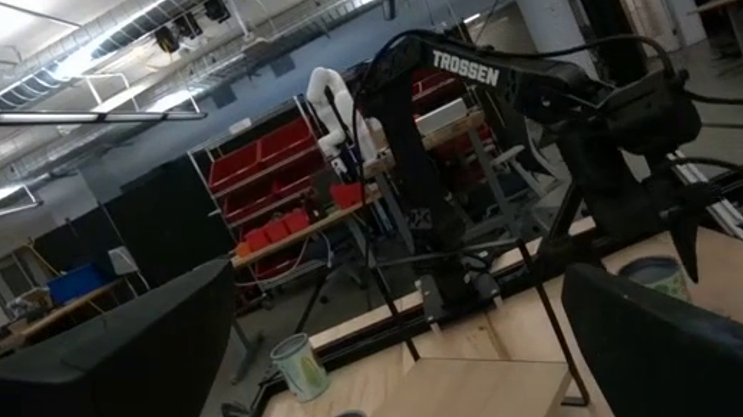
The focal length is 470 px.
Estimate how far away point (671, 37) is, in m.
5.095
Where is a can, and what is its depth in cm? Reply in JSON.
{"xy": [294, 358], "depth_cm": 72.6}
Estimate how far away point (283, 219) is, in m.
3.358
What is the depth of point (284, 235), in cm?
337.6
